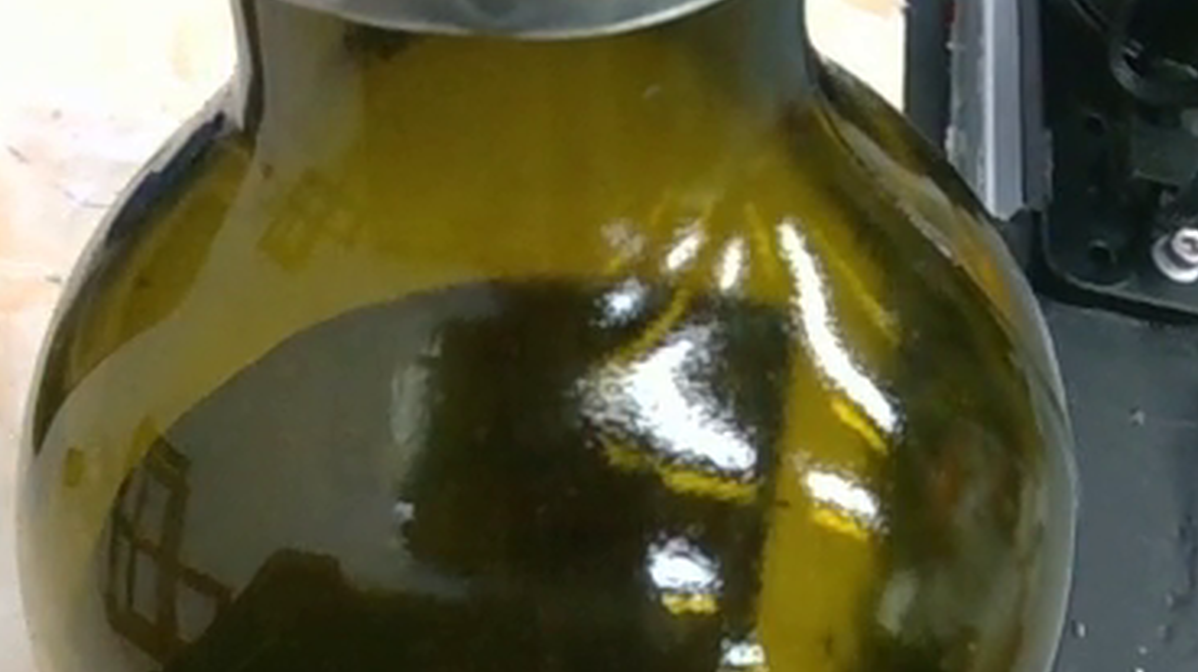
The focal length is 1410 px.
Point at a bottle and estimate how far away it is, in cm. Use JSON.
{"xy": [547, 485], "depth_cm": 7.7}
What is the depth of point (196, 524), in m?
0.082
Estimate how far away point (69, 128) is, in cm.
30.9
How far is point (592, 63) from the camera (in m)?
0.069
